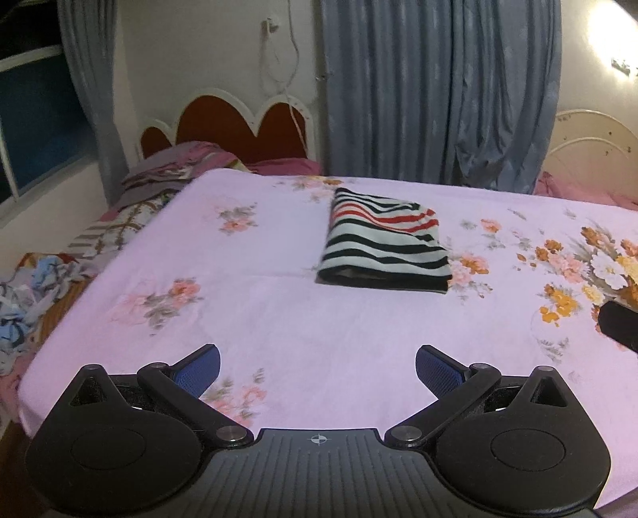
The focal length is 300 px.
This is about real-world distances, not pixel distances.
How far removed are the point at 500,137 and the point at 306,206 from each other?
1400 millimetres

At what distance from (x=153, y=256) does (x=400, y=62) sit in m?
1.622

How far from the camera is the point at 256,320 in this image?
47.3 centimetres

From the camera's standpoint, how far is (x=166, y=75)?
5.105 ft

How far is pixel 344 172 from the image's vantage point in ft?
6.067

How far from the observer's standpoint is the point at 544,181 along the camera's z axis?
1.511m

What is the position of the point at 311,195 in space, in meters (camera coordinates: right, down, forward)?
(-0.017, -0.215, 0.776)

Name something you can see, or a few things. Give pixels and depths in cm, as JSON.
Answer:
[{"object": "folded striped garment", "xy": [384, 243], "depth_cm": 51.3}, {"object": "pale pink floral sheet", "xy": [280, 318], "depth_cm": 47.8}, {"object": "red scalloped headboard", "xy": [239, 128], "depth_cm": 175.1}]

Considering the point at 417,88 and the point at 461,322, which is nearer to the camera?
the point at 461,322

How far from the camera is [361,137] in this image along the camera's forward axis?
1.689m

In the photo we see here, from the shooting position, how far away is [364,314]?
474mm

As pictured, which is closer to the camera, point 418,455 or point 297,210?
point 418,455

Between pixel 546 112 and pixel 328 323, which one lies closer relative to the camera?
pixel 328 323

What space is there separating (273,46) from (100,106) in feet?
4.006

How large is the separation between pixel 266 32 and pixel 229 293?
1.778 metres

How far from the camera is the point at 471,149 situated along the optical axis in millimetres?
1557

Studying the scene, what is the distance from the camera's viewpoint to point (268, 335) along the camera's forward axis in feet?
1.477

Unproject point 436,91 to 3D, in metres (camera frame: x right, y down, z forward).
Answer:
(0.693, -1.086, 1.413)
